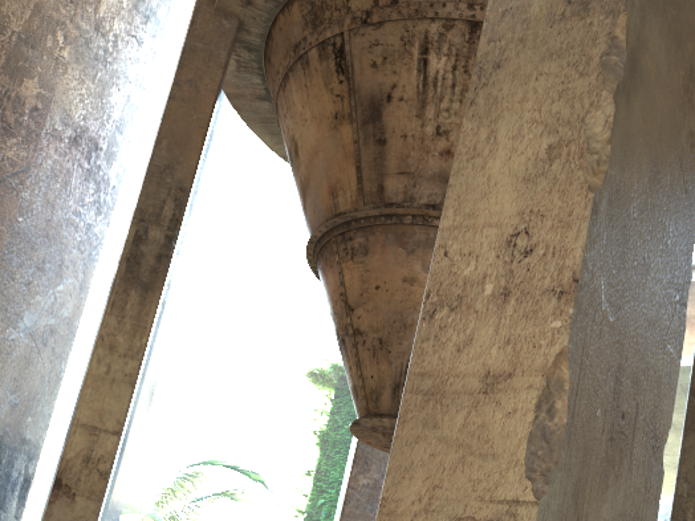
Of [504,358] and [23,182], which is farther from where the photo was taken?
[23,182]

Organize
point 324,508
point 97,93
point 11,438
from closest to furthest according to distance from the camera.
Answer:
point 11,438
point 97,93
point 324,508

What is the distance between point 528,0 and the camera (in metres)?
4.92

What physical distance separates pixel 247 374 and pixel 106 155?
13.6 meters

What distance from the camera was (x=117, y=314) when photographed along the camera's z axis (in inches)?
303

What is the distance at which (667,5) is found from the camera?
4.99 metres

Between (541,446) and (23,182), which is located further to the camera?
(23,182)

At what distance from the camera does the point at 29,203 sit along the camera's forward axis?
34.2 feet

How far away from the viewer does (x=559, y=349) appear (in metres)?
4.03

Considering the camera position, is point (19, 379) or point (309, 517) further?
point (309, 517)

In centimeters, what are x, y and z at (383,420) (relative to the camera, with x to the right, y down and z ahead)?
(24, 106, 766)

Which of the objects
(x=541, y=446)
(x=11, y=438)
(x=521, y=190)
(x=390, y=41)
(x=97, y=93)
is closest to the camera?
(x=541, y=446)

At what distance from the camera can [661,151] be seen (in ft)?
16.0

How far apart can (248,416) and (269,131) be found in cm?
1478

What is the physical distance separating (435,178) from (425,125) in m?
0.34

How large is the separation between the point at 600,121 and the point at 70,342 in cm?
757

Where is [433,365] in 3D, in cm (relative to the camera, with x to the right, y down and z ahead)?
(32, 39, 429)

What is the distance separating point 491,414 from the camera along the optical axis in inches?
159

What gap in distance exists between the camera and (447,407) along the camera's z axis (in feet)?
13.7

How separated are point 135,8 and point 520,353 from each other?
8.63m

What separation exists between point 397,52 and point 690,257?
125 inches

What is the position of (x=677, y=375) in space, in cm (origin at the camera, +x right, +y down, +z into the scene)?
(139, 49, 492)

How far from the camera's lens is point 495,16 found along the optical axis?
498 cm
